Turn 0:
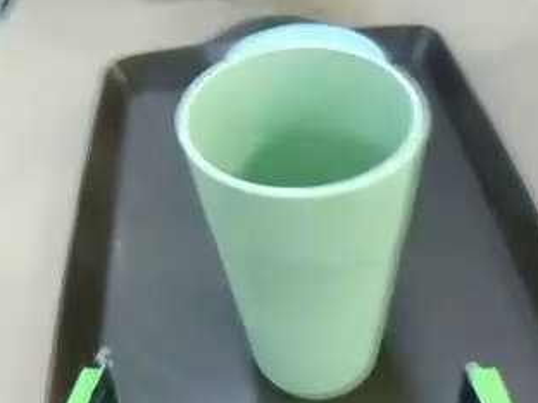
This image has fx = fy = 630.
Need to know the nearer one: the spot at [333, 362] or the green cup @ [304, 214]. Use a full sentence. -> Depth-wise, of the spot at [333, 362] and the green cup @ [304, 214], the nearer is the green cup @ [304, 214].
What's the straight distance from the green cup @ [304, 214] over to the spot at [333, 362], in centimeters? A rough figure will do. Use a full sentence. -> Measured in 3D, the distance from the green cup @ [304, 214] to the spot at [333, 362] is 11 cm.
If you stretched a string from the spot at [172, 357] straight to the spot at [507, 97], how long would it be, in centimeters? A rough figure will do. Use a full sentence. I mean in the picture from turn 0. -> The direct distance between the spot at [172, 357] and the spot at [507, 97] works out to 33 cm.
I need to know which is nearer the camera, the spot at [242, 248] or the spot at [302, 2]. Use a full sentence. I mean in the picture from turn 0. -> Looking at the spot at [242, 248] and the spot at [302, 2], the camera sits closer to the spot at [242, 248].
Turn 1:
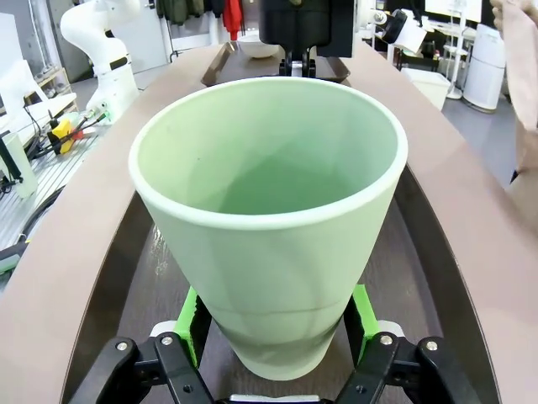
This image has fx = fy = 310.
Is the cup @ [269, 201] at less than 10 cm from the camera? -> No.
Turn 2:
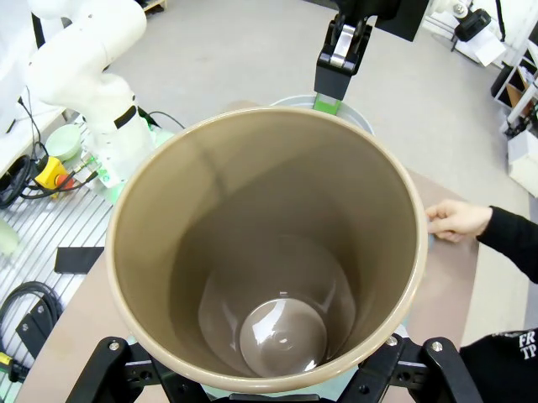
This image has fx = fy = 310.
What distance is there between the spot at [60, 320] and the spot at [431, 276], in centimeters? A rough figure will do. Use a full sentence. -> distance from the spot at [60, 320] to the spot at [431, 276] is roughly 61 cm
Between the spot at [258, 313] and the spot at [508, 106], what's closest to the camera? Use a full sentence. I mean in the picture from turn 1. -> Of the spot at [508, 106] and the spot at [258, 313], the one nearer the lens is the spot at [258, 313].
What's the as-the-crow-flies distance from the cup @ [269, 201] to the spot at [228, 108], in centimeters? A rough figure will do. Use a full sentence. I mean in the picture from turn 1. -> The distance separating the cup @ [269, 201] and the spot at [228, 108] is roughly 5 cm.
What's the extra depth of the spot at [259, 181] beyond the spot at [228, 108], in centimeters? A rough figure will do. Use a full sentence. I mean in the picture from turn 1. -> The range offset of the spot at [259, 181] beyond the spot at [228, 108] is 2 cm.
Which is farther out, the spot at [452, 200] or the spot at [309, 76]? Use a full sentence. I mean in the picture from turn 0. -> Looking at the spot at [452, 200] and the spot at [309, 76], the one further back is the spot at [452, 200].
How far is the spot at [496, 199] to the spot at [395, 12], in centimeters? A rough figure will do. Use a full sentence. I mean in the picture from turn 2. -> From the spot at [496, 199] to the spot at [395, 12] it is 202 cm.
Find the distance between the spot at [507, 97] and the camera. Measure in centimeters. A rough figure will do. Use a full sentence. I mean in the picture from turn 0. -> The range from the camera to the spot at [507, 97] is 48 cm.
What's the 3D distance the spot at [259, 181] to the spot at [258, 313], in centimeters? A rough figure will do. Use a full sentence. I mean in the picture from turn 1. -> Going straight from the spot at [259, 181] to the spot at [258, 313] covers 6 cm.
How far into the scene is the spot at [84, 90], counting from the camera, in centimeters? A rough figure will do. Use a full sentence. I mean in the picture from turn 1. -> The camera is separated from the spot at [84, 90] by 356 cm.
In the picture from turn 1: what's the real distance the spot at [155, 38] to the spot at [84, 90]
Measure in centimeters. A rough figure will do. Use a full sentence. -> From the spot at [155, 38] to the spot at [84, 90] it is 128 cm.
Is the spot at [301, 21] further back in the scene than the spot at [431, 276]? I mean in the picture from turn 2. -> Yes.
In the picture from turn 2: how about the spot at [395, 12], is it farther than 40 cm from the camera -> No.
